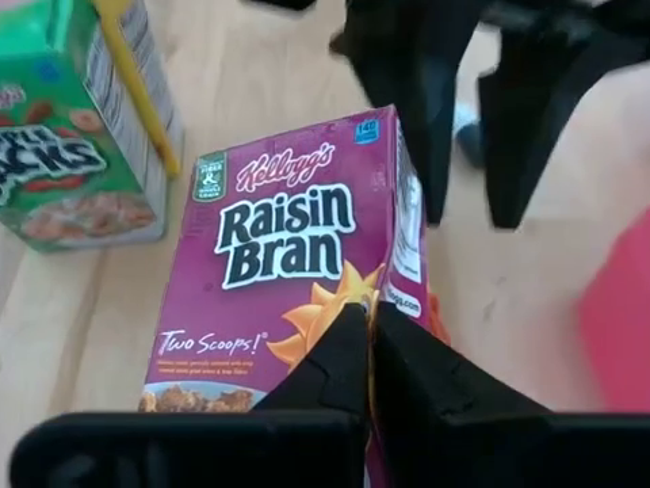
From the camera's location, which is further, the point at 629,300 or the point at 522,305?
the point at 522,305

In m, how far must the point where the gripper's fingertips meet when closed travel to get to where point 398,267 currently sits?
0.017

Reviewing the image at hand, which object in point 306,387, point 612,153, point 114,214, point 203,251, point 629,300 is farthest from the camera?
point 612,153

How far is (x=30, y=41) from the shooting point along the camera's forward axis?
0.153 metres

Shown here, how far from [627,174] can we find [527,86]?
15.6 centimetres

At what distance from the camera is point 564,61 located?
0.167 m

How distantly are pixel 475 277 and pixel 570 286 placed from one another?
0.172 feet

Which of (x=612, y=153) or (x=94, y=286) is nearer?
(x=94, y=286)

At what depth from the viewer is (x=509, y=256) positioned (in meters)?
0.251

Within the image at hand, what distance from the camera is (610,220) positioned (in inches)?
10.43

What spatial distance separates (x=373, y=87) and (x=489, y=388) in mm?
137

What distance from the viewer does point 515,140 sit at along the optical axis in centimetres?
18.2

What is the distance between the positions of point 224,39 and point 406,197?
283mm

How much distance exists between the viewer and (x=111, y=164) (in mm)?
196

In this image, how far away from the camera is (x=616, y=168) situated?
286 millimetres

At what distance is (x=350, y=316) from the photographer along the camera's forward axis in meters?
0.096

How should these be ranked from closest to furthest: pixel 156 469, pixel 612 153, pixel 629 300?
pixel 156 469
pixel 629 300
pixel 612 153

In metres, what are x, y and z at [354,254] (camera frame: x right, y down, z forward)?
(0.008, 0.003, 0.117)

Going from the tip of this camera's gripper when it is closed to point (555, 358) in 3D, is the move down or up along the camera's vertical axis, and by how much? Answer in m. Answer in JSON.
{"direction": "down", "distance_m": 0.039}

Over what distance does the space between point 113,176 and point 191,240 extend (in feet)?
0.275

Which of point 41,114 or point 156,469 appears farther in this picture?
point 41,114

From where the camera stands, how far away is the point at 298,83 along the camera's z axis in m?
0.322

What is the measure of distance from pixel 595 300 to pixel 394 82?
6.04 inches

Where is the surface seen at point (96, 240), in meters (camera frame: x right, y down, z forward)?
(-0.124, -0.002, 0.236)

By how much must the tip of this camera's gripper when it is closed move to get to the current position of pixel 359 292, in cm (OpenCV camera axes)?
(-0.1, -0.7, 0.2)

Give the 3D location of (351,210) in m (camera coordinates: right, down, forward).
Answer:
(0.007, -0.009, 0.123)

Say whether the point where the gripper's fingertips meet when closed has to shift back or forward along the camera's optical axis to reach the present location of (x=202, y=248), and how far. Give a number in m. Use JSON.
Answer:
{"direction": "forward", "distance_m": 0.032}
